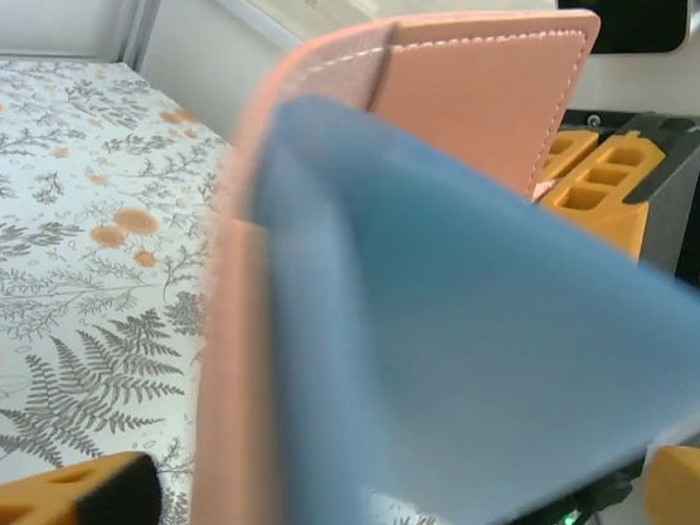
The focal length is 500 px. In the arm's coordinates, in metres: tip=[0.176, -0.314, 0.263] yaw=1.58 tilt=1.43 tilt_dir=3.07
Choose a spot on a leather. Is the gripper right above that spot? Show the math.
Leather: at (477, 82)
Spot straight below the gripper: below the image
Gap right in the image: about -0.021 m
Gap up in the image: about 0.031 m
Image right, in the arm's axes = (cos(yaw), sin(yaw)) = (cos(1.58), sin(1.58)) = (-0.009, 1.000)
Image up, in the arm's axes = (-sin(yaw), cos(yaw)) = (-1.000, -0.009)
Move = gap right * image right + gap up * image up = -0.021 * (-0.009, 1.000) + 0.031 * (-1.000, -0.009) = (-0.031, -0.021) m
Target = tip + move = (0.176, -0.314) + (-0.031, -0.021) = (0.145, -0.335) m
Length of the move = sqrt((-0.031)^2 + (-0.021)^2) = 0.037 m
Lined up (within 0.02 m)? 0.037 >= 0.02, so no
